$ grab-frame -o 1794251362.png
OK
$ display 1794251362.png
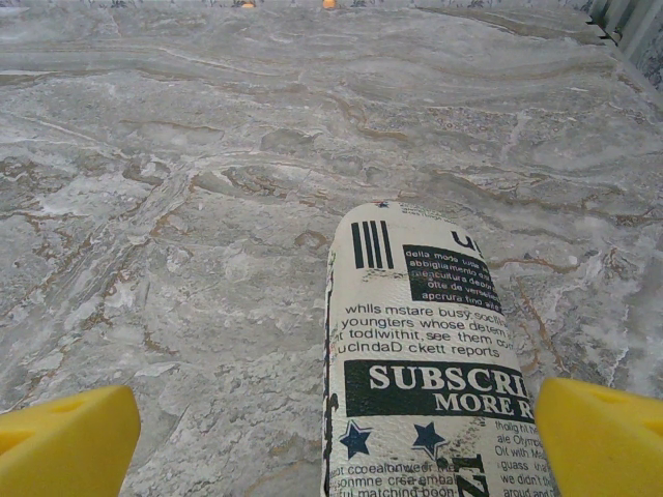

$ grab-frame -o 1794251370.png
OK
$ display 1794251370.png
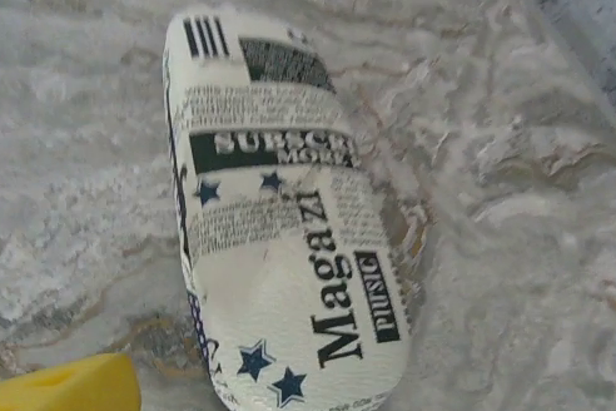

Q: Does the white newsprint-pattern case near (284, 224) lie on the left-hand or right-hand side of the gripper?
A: Left.
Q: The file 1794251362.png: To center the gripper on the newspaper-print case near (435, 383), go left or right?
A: Right.
